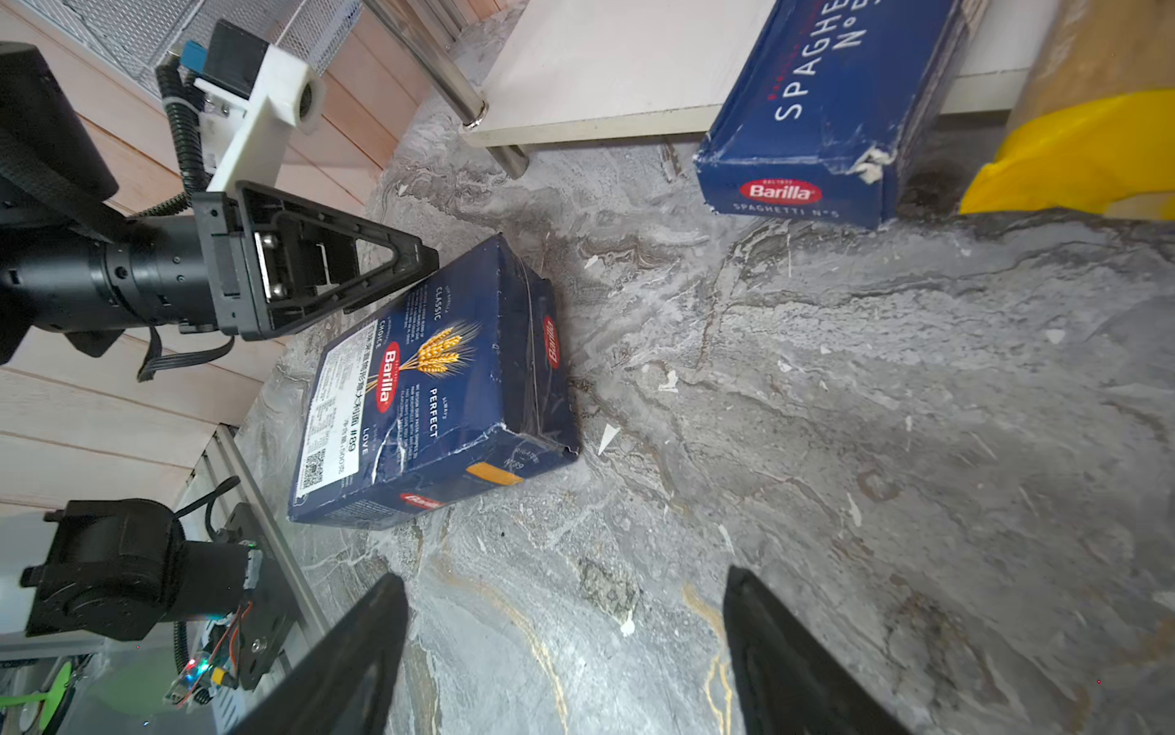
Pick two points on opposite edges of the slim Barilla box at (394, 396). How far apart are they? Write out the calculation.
Actual span ≈ 19.8 cm
Opposite edges: (305, 426), (558, 342)
Apparent span = √((558 - 305)² + (426 - 342)²) = 267 px
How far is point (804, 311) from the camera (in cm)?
21.9
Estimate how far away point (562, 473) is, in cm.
26.4
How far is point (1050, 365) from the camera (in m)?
0.16
